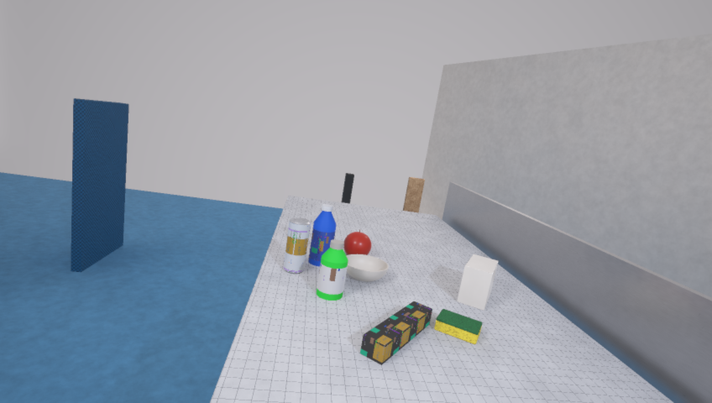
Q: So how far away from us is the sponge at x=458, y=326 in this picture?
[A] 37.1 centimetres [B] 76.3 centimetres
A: B
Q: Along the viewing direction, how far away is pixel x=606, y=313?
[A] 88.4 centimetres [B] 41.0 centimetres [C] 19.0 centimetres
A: A
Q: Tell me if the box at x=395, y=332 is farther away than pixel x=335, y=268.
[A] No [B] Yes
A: A
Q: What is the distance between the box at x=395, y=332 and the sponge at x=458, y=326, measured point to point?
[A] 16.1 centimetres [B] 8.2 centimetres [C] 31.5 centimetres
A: A
